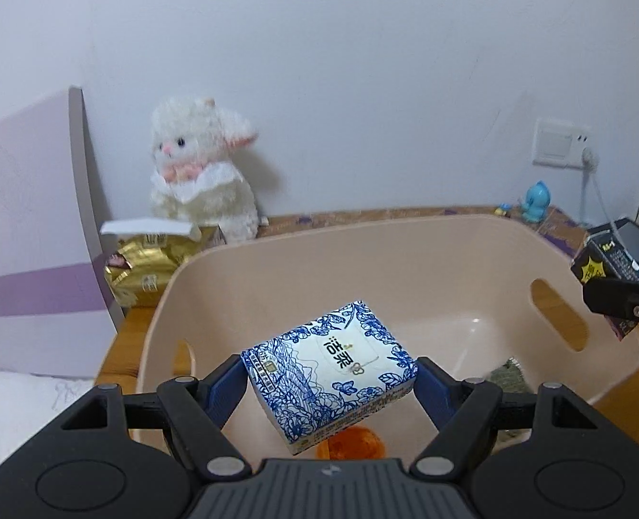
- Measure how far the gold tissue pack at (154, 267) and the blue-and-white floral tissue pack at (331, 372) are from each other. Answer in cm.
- about 32.7 cm
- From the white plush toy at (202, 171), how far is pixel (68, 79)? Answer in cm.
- about 33.8 cm
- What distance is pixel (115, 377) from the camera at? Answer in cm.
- about 30.9 cm
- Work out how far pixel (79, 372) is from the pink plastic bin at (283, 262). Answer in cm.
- about 60.8 cm
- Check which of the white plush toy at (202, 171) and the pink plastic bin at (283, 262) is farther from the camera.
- the white plush toy
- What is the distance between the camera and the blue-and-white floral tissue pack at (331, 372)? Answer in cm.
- about 13.5 cm
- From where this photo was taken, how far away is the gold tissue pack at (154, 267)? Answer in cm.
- about 39.2 cm
